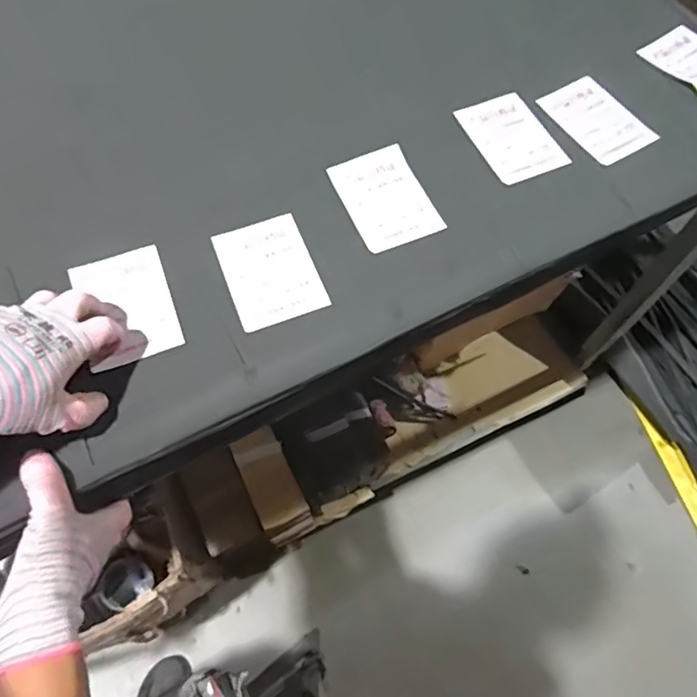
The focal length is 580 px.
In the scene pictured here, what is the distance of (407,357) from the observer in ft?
3.78

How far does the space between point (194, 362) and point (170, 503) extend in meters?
0.63

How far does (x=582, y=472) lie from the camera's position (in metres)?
1.31

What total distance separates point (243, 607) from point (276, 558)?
0.11 meters

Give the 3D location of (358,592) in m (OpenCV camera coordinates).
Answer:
(0.021, 0.523, 1.237)

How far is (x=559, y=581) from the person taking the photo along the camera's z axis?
118.6 cm

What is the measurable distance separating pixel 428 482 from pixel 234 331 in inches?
36.93

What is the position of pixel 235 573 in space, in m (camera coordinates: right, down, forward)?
(-0.235, 0.469, 1.203)

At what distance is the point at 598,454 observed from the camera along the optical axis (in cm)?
132.4

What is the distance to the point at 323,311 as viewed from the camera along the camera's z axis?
487 millimetres

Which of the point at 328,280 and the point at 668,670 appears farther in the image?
the point at 668,670

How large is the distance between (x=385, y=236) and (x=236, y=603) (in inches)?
37.04

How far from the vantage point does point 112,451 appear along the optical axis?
43.3cm

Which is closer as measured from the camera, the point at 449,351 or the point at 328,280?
the point at 328,280

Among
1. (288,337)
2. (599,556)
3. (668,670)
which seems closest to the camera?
(288,337)

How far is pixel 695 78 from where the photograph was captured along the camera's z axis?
0.62 meters

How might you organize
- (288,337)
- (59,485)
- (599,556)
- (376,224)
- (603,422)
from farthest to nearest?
1. (603,422)
2. (599,556)
3. (376,224)
4. (288,337)
5. (59,485)

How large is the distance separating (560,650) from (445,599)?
0.766 feet

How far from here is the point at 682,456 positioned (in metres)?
1.30

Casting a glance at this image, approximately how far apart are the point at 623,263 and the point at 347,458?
716 mm

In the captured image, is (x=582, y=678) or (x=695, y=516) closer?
(x=582, y=678)

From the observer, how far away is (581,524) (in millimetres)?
1250

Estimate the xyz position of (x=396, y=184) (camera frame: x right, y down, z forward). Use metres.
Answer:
(0.046, -0.155, 0.547)
